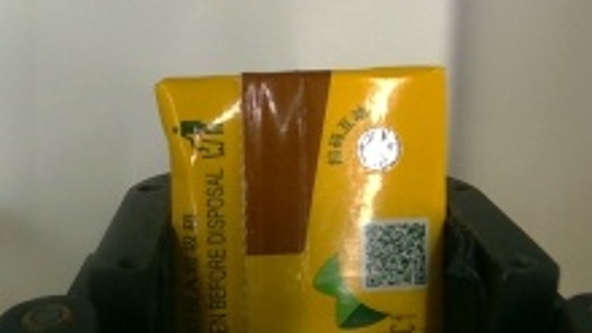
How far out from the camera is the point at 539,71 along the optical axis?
211mm

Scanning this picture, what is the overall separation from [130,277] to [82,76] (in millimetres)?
159

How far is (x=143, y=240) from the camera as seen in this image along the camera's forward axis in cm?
7.6

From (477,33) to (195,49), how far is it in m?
0.101

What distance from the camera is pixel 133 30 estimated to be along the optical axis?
0.693 ft

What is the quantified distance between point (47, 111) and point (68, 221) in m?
0.041

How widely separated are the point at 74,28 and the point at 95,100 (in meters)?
0.027

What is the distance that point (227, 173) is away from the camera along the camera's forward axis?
0.261ft

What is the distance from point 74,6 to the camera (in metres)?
0.210

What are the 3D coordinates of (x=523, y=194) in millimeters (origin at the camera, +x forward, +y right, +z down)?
(210, 80, 10)

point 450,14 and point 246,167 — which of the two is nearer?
point 246,167

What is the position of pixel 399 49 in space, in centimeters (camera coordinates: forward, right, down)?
(21.7, 3.7, -4.2)

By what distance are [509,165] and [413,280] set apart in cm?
14.1

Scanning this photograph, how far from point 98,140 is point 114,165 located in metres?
0.011

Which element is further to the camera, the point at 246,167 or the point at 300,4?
the point at 300,4

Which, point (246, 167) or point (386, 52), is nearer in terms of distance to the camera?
point (246, 167)

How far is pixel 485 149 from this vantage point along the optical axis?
0.695ft

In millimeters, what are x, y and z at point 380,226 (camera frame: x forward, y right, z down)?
(83, 12, 9)

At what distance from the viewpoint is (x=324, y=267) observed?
8.0 centimetres

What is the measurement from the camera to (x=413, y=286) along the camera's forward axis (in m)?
0.084

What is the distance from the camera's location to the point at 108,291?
69 mm
